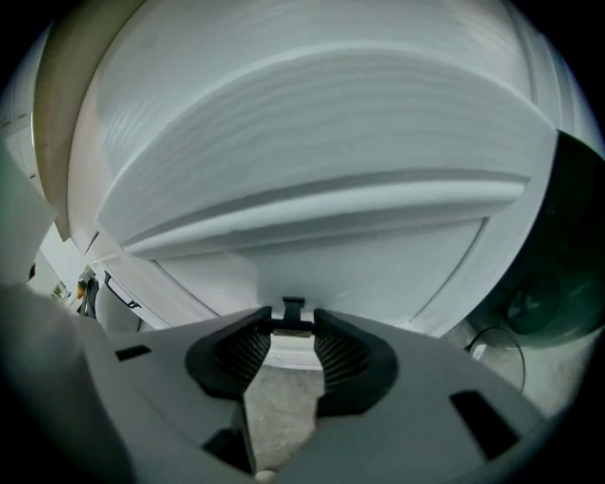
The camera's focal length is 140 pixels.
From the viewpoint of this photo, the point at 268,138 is 59 mm away.
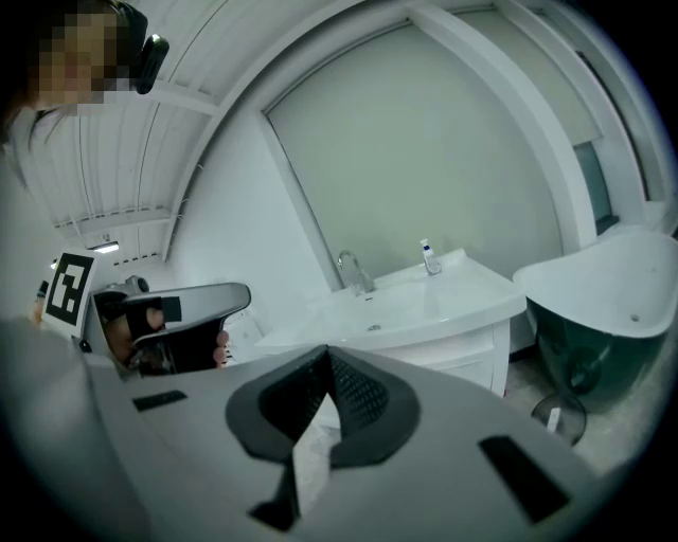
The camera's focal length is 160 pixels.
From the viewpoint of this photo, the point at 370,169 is 828 mm away.
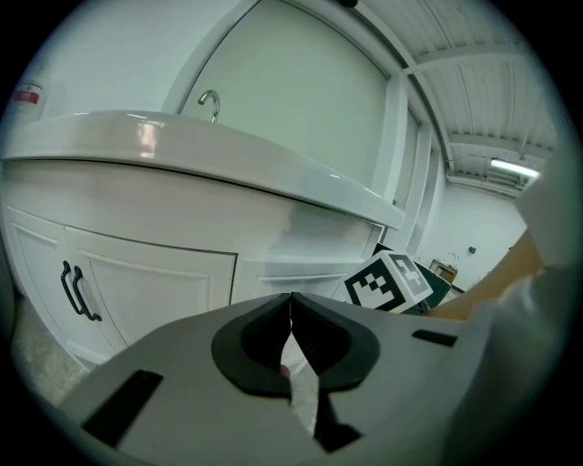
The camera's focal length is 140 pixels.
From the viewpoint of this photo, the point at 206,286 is 170 mm away.
